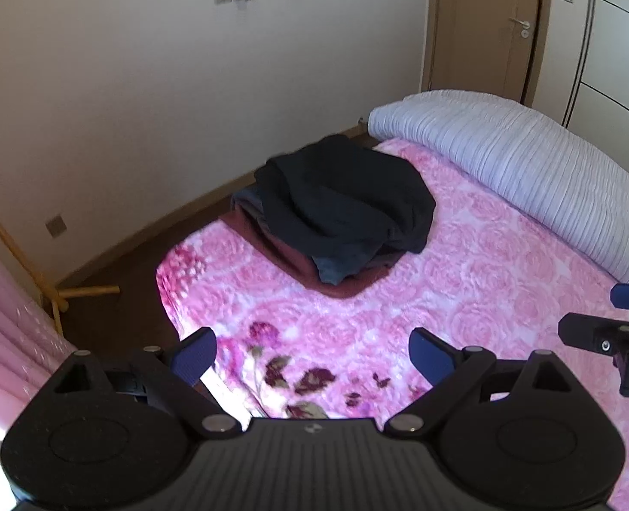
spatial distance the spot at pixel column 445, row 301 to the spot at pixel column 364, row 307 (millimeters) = 149
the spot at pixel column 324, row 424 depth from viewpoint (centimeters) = 6
